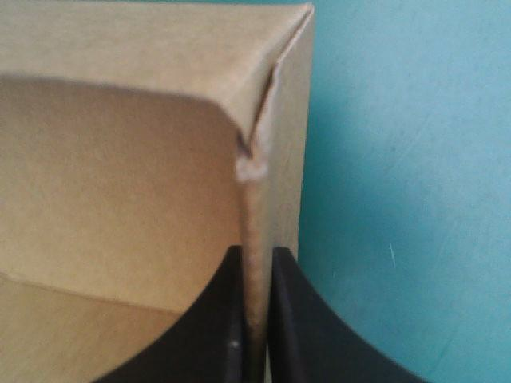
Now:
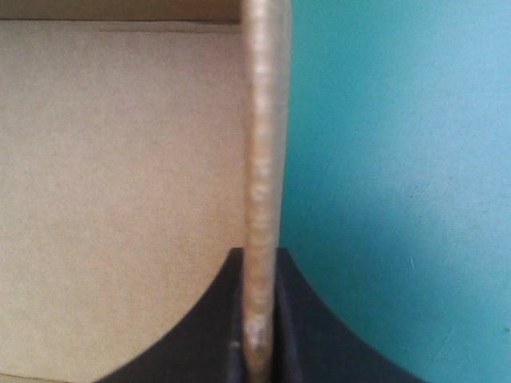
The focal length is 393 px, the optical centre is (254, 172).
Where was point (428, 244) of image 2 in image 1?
[417, 210]
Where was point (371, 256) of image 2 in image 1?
[328, 229]
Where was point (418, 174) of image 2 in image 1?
[406, 94]
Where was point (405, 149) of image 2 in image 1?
[385, 50]
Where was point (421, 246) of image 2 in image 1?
[405, 213]
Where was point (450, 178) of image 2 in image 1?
[458, 100]
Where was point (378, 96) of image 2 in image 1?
out of view
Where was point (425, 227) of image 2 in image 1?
[414, 183]
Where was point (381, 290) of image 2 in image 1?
[343, 279]
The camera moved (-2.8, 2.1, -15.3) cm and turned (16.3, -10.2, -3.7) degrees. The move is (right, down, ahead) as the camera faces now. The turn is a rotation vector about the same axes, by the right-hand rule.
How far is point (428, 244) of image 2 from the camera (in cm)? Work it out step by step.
In image 1: (417, 210)
Lens distortion: small
Corrected for the turn = (417, 210) rotated by (-16.3, 10.2, 3.7) degrees = (518, 356)
Disparity in y = 356 − 244 = 112 px
Pixels from centre = 356 − 172 = 184 px
Depth = (focal length × move down − pixels from centre × move ahead) / disparity = (393 × 2.1 − 184 × (-15.3)) / 112 = (825.3 − (-2815.2)) / 112 = 3640.5 / 112 = 32.5 cm
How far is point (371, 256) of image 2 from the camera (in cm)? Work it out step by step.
In image 1: (328, 229)
Lens distortion: small
Corrected for the turn = (328, 229) rotated by (-16.3, 10.2, 3.7) degrees = (407, 367)
Disparity in y = 367 − 256 = 111 px
Pixels from centre = 367 − 172 = 195 px
Depth = (focal length × move down − pixels from centre × move ahead) / disparity = (393 × 2.1 − 195 × (-15.3)) / 111 = (825.3 − (-2983.5)) / 111 = 3808.8 / 111 = 34.3 cm
